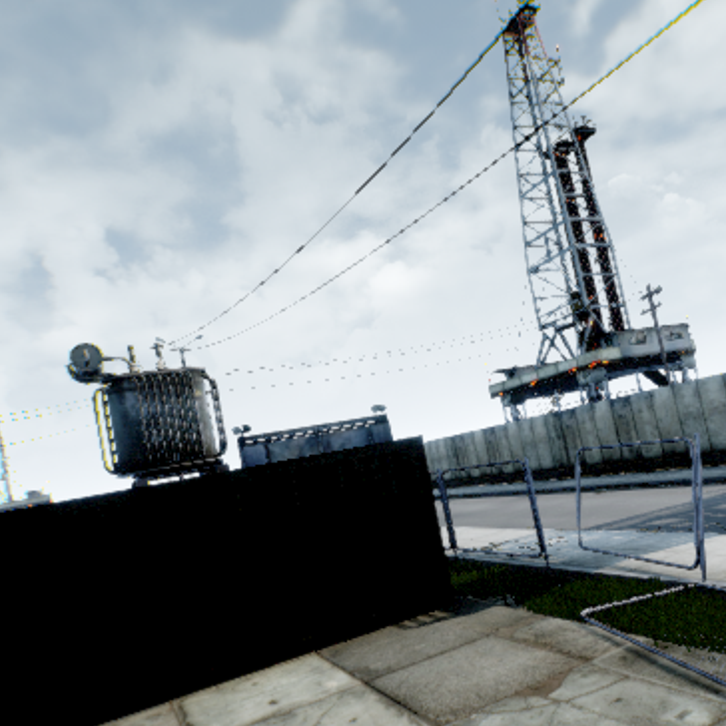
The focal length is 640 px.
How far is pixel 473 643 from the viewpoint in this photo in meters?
8.40

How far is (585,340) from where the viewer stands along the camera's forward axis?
44782mm

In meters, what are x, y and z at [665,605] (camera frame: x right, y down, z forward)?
(4.18, 3.36, 8.15)

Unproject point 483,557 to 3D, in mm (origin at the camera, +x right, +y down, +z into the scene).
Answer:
(2912, 4651, 14568)

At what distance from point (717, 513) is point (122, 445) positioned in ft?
52.4

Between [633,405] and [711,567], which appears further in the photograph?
[633,405]

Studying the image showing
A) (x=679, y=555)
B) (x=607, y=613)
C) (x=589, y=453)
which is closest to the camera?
(x=607, y=613)

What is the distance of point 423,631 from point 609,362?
34.5 m

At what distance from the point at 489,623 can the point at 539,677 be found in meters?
2.51

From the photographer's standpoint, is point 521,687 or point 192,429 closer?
point 521,687

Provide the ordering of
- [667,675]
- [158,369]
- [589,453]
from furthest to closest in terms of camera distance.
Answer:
1. [589,453]
2. [158,369]
3. [667,675]

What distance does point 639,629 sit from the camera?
7476 mm

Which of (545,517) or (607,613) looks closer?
(607,613)

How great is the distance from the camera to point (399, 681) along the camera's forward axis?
760 cm

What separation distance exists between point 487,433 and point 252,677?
2994 cm

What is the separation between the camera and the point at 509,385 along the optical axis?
1944 inches

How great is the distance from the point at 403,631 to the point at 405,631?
41 mm

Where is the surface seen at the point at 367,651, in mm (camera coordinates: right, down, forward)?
(114, 4277, 9162)

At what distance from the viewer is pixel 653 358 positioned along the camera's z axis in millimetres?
43244

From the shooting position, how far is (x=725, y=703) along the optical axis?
16.8ft

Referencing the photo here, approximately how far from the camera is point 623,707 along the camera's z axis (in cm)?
552

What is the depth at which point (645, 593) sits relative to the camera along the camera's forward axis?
28.3 ft

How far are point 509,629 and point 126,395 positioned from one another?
13.7m
